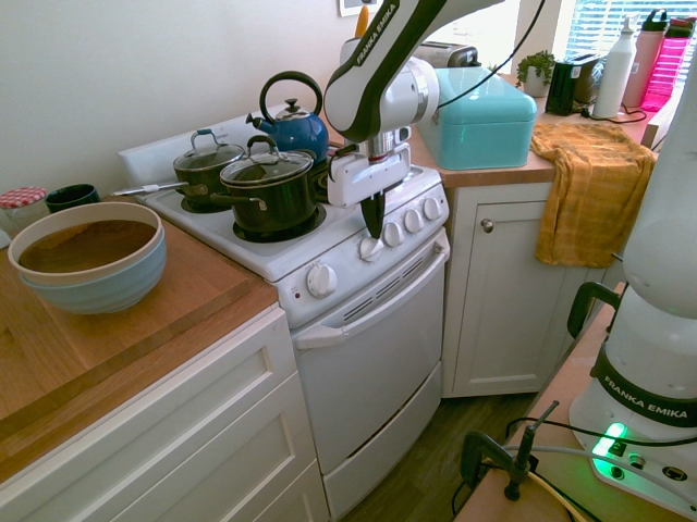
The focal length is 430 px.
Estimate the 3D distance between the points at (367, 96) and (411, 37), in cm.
9.0
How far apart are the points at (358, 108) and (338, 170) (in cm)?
15.8
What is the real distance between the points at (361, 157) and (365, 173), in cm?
3.2
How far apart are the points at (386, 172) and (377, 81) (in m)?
0.267
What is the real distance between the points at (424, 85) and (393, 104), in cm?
6.2
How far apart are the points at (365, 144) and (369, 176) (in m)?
0.062
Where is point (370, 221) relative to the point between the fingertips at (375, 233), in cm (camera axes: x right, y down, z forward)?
-1.0, -2.1, -2.5
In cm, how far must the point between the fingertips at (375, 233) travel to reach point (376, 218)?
4.1
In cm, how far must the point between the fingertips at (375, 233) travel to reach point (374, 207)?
6.5
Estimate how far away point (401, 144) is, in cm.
78.0
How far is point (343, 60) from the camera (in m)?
0.669
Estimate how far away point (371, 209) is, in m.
0.799
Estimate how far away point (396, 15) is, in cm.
47.9
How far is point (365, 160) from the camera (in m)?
0.735
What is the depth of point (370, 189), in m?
0.769
